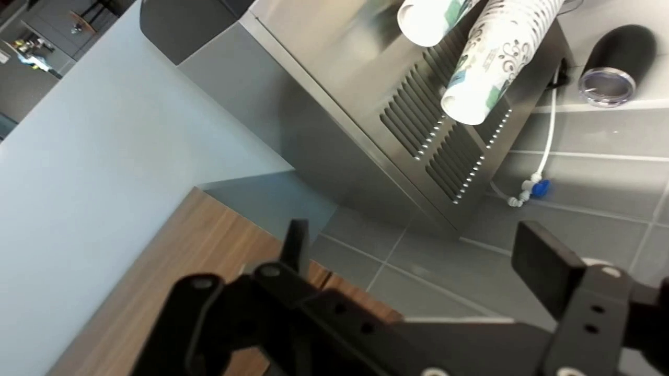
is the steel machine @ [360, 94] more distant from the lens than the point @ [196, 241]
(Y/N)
N.
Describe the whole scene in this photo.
A tilted view shows a stainless steel machine with vent slots, with stacked patterned paper cups and a dark tumbler nearby. There are grey tiles with pale grout lines, a pale panel on the left and a brown wood-grain surface below it. Black gripper parts fill the bottom of the view.
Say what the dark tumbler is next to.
The dark tumbler is next to the stacked paper cups, to their right in the picture.
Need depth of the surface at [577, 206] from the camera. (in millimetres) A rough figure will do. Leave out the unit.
600
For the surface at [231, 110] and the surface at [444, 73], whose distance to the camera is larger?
surface at [231, 110]
